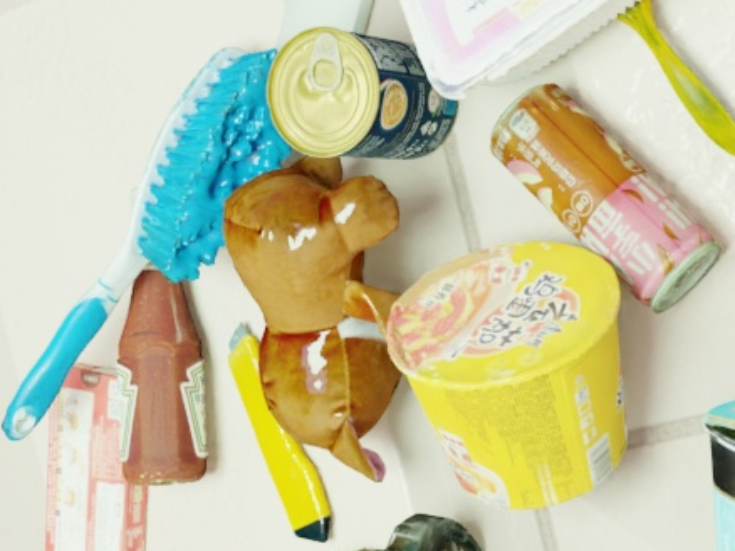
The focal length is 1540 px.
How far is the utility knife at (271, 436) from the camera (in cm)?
106.0
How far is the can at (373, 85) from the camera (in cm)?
94.4
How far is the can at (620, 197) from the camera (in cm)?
91.3
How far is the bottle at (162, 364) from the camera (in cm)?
106.9
